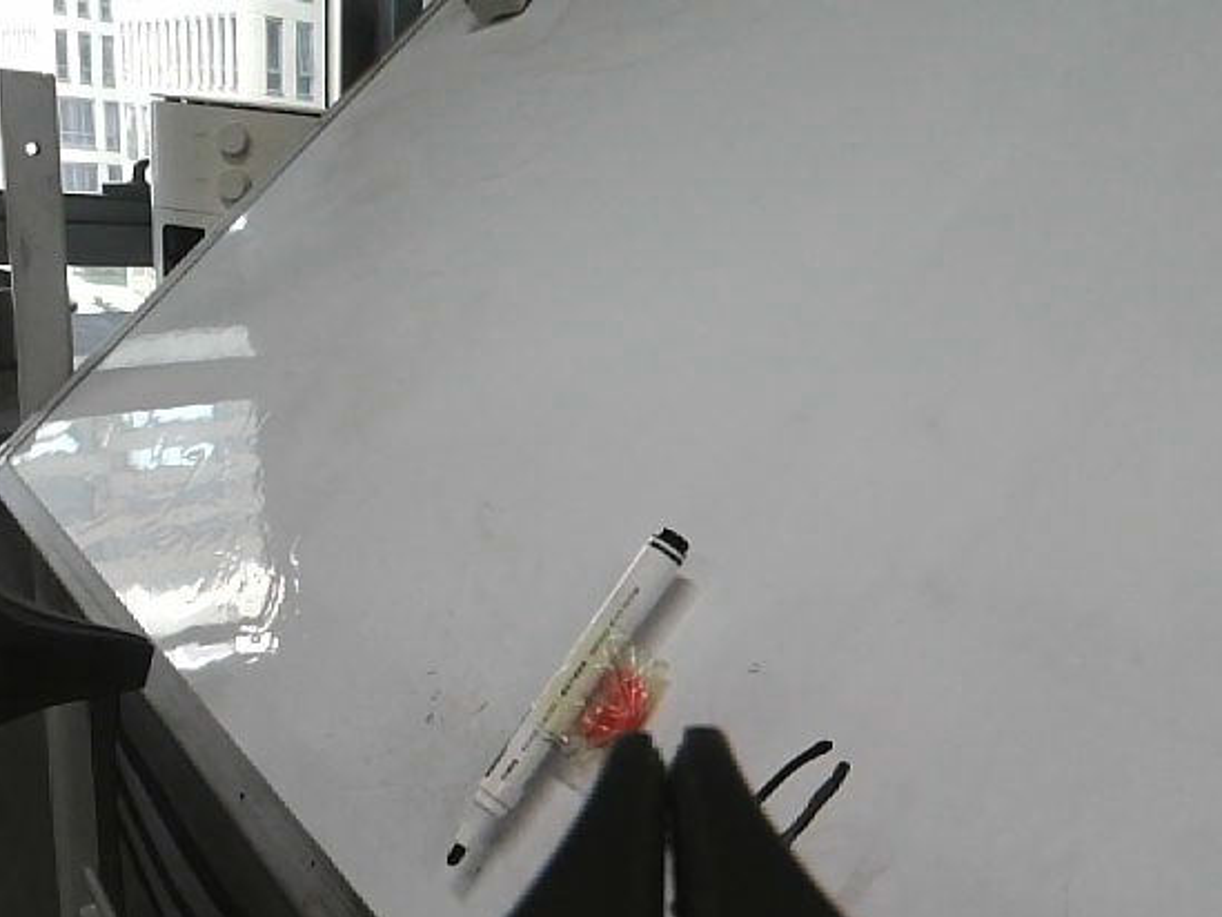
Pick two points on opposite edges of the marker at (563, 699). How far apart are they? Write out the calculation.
Physical span: about 14.4 cm
Opposite edges: (449, 865), (676, 535)
Apparent span = sqrt((676 - 449)^2 + (865 - 535)^2) = 401 px
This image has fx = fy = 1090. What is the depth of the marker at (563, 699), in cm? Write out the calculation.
Distance from the camera = focal length * physical span / apparent span = 1090 * 14.4 / 401 = 39.1 cm
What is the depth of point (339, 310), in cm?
70.8
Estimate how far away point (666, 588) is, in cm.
41.5
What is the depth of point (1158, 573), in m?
0.316
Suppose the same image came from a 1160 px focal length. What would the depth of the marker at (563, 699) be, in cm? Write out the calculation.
Distance from the camera = focal length * physical span / apparent span = 1160 * 14.4 / 401 = 41.7 cm
